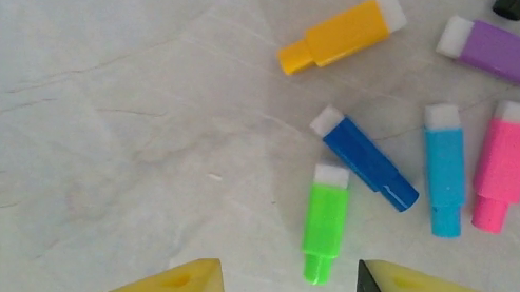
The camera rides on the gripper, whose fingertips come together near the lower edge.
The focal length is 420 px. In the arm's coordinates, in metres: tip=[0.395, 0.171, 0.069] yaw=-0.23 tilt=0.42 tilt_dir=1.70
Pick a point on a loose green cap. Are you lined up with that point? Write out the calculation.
Loose green cap: at (324, 221)
Spot straight below the gripper: (310, 222)
Error right in the picture ≈ 0.005 m
Error up in the picture ≈ 0.001 m
Picture right, in the arm's axes = (cos(yaw), sin(yaw)) = (cos(-0.23), sin(-0.23)) = (0.974, -0.228)
Picture up, in the arm's axes = (-sin(yaw), cos(yaw)) = (0.228, 0.974)
Move = error right * picture right + error up * picture up = 0.005 * (0.974, -0.228) + 0.001 * (0.228, 0.974) = (0.005, 0.000) m
Goal = tip + move = (0.395, 0.171) + (0.005, 0.000) = (0.400, 0.171) m
Distance to move = sqrt(0.005^2 + 0.000^2) = 0.005 m
Lined up (within 0.02 m)? 0.005 < 0.02, so yes
